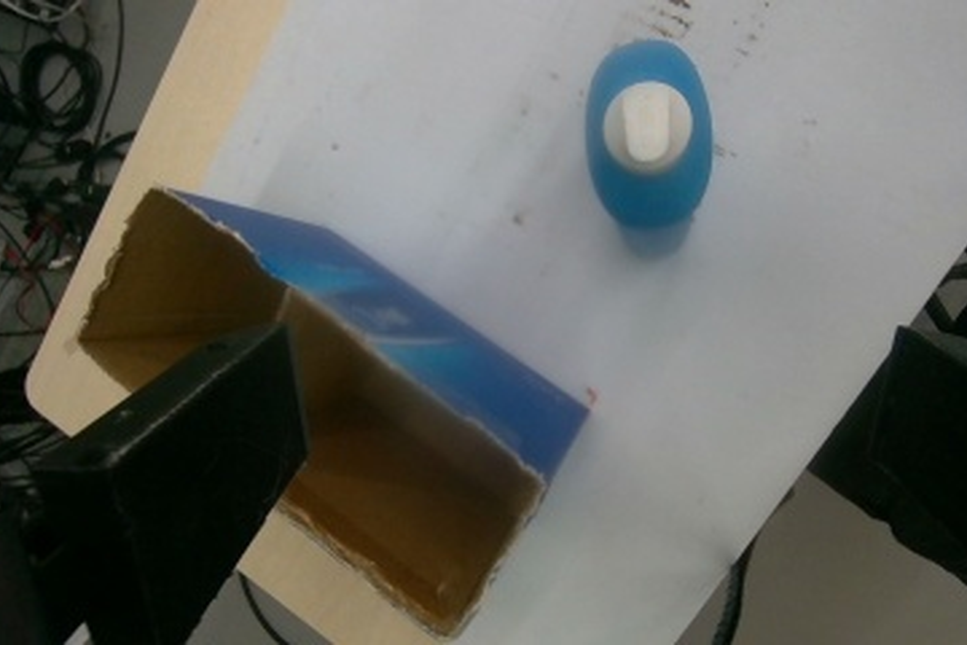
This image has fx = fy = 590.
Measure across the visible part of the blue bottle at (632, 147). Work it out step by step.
Real size ≈ 4.9 cm
Edge pixels: (586, 147), (710, 147)
Apparent size = 710 - 586 = 124 px
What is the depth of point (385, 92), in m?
0.436
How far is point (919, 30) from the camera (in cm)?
36.1
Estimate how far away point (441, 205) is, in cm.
43.1
